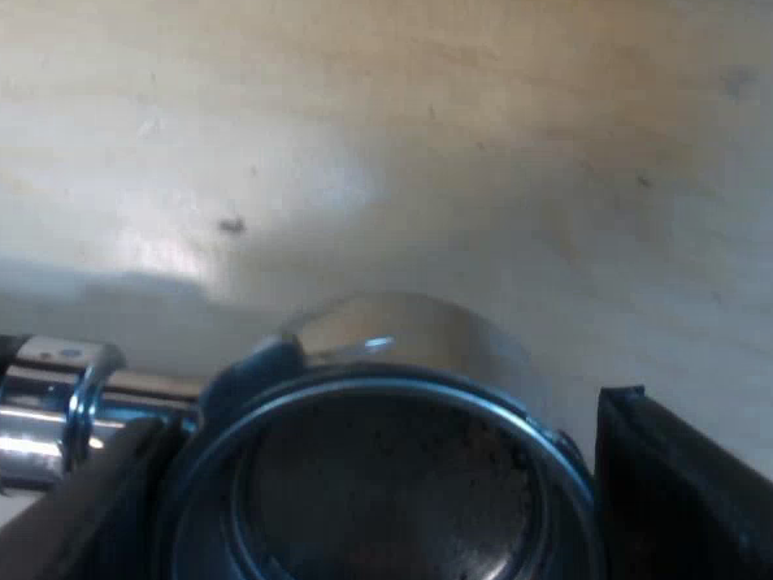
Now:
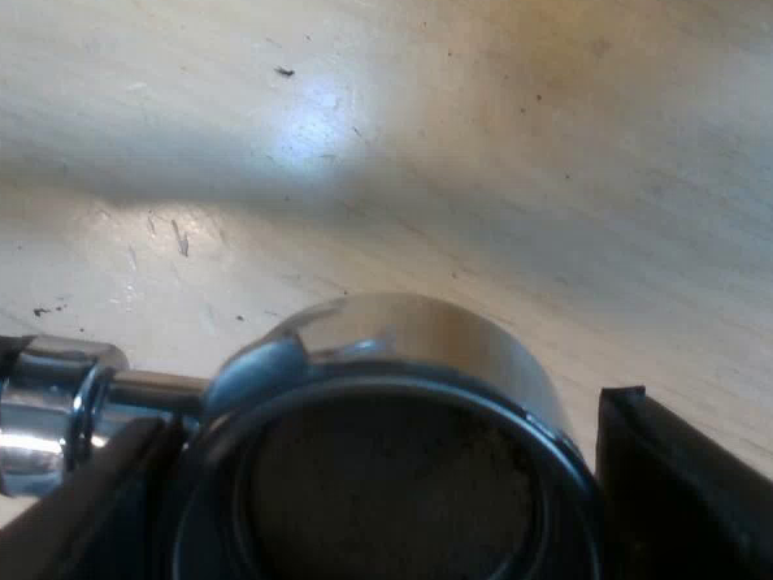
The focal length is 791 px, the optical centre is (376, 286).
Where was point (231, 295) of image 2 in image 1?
hidden
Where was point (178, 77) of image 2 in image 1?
[83, 255]
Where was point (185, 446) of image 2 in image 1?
on the gripper
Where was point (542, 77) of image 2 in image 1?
[645, 146]
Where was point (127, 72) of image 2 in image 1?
[10, 262]
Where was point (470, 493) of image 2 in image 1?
moved
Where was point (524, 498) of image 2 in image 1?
moved
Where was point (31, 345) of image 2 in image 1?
moved
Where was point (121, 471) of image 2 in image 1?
on the gripper
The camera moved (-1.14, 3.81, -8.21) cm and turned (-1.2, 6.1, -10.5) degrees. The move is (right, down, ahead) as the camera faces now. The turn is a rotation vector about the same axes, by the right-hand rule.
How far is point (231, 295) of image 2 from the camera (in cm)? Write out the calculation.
Match in image 1: hidden, so can't triangulate
Estimated depth ≈ 23.6 cm
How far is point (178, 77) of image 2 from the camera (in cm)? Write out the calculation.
Match in image 1: (83, 255)
Lens distortion: small
With the camera's turn undone = (83, 255) rotated by (1.2, -6.1, 10.5) degrees = (-4, 173)
Shift in x = -4 - 178 = -182 px
Pixels from centre = -4 - 376 = -380 px
Depth = (focal length · move right - pixels from centre · move ahead) / shift = (791 · (-1.14) - (-380) · (-8.21)) / (-182) = (-901.74 - 3119.8) / (-182) = -4021.54 / (-182) = 22.1 cm
